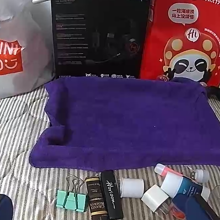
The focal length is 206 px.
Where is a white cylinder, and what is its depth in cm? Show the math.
Position in the image: (131, 188)
Opposite edges: (119, 187), (145, 188)
Apparent size = √((145 - 119)² + (188 - 187)²) = 26 px
Real size ≈ 3.7 cm
Depth = focal length · real size / apparent size = 206 · 3.7 / 26 = 29.3 cm
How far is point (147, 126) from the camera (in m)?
0.398
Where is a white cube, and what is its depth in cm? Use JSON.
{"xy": [155, 198], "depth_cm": 27.1}
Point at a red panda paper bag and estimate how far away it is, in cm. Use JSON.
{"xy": [190, 38], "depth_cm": 40.1}
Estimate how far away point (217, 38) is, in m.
0.392
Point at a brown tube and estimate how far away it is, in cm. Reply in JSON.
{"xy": [96, 202], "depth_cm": 28.4}
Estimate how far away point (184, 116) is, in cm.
42.2
